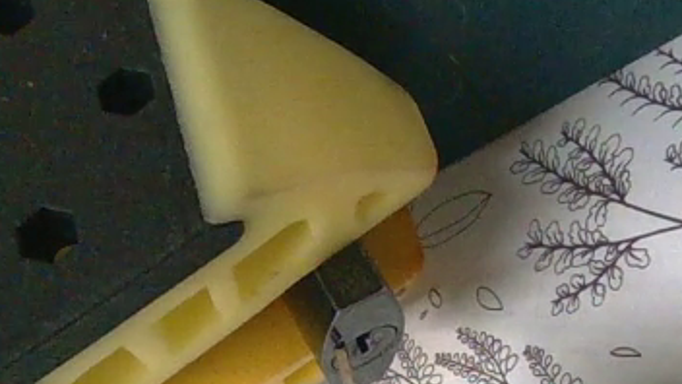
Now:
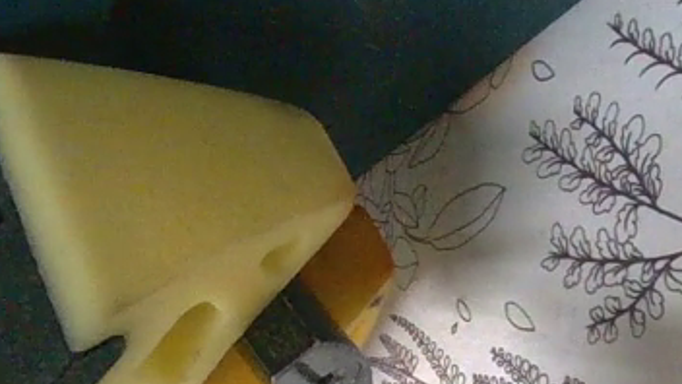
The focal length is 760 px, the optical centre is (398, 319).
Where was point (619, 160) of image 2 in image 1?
[596, 168]
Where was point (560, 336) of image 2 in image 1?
[526, 312]
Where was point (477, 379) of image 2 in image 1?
[439, 357]
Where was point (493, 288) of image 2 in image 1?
[467, 276]
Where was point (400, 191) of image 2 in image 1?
hidden
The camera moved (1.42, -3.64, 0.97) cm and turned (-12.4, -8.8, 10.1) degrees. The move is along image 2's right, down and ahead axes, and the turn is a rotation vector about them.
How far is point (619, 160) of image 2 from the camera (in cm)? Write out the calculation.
In image 1: (596, 168)
Lens distortion: small
Corrected for the turn = (596, 168) rotated by (12.4, 8.8, -10.1) degrees = (698, -76)
Parallax in y = -76 − 160 = -236 px
Pixels from centre = -76 − 319 = -395 px
Depth = (focal length × move down − pixels from centre × move ahead) / parallax = (760 × (-3.64) − (-395) × 0.97) / (-236) = (-2766.4 − (-383.15)) / (-236) = -2383.25 / (-236) = 10.1 cm
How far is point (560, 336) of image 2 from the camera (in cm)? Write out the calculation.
In image 1: (526, 312)
Lens distortion: small
Corrected for the turn = (526, 312) rotated by (12.4, 8.8, -10.1) degrees = (637, 106)
Parallax in y = 106 − 336 = -230 px
Pixels from centre = 106 − 319 = -213 px
Depth = (focal length × move down − pixels from centre × move ahead) / parallax = (760 × (-3.64) − (-213) × 0.97) / (-230) = (-2766.4 − (-206.61)) / (-230) = -2559.79 / (-230) = 11.1 cm
